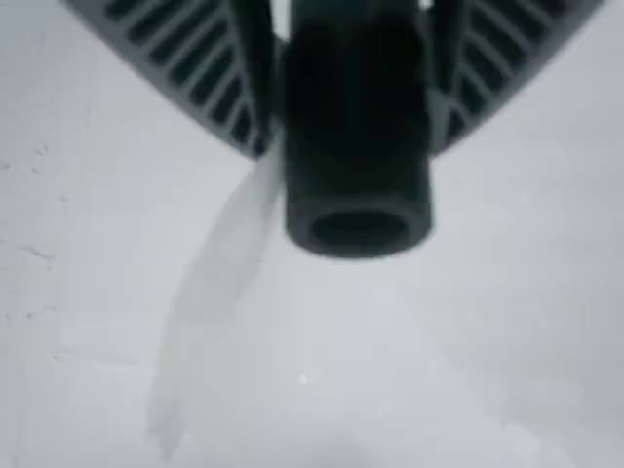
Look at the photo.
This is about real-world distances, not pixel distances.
what is distance between point (15, 78) and point (393, 266) 230mm
What's the camera's distance to point (15, 78)? 238mm
I'd like the distance from the camera to point (18, 90). 240mm
Tell me the distance from the viewpoint to point (393, 266). 249mm
How far would I have to move to get from point (448, 201) to point (18, 90) in a straight line? 239mm
